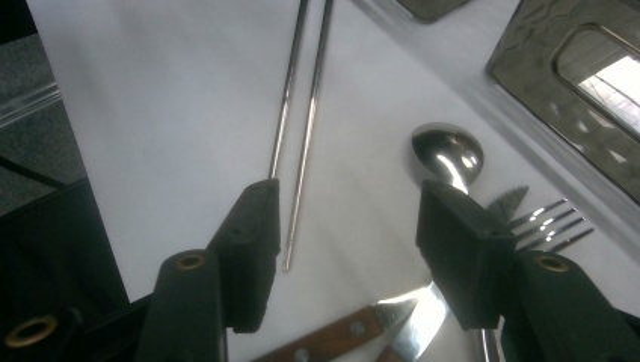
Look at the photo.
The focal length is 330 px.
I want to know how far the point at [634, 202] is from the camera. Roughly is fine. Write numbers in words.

one hundred sixty-nine millimetres

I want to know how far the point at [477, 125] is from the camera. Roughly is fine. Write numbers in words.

one hundred ninety-five millimetres

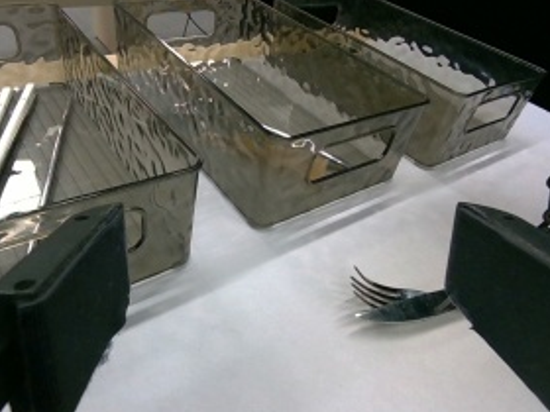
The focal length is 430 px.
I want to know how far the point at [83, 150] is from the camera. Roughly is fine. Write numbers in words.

three hundred twenty-six millimetres

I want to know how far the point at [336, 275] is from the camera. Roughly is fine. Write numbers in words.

two hundred eighty millimetres

